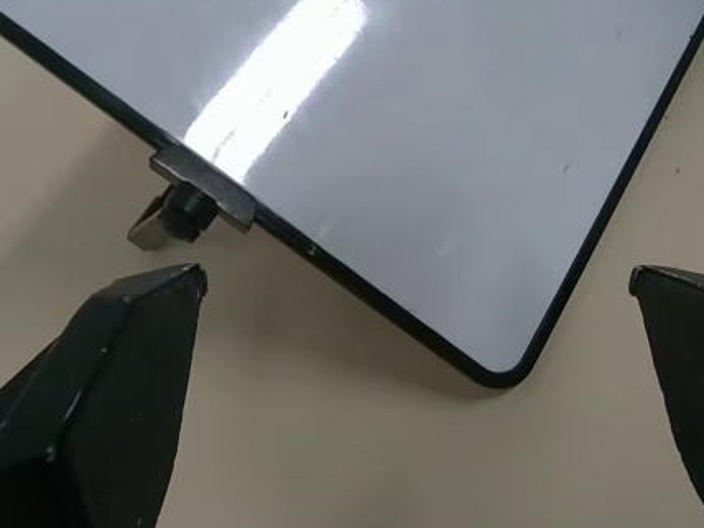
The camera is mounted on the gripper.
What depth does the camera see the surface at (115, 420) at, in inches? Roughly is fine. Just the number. 3
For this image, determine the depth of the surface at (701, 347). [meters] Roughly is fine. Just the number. 0.08
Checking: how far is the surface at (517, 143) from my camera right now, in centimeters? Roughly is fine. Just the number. 18
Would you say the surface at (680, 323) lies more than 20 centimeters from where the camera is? No.
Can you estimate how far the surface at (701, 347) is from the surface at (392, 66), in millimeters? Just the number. 114
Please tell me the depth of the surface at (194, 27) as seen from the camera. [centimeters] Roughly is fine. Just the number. 16
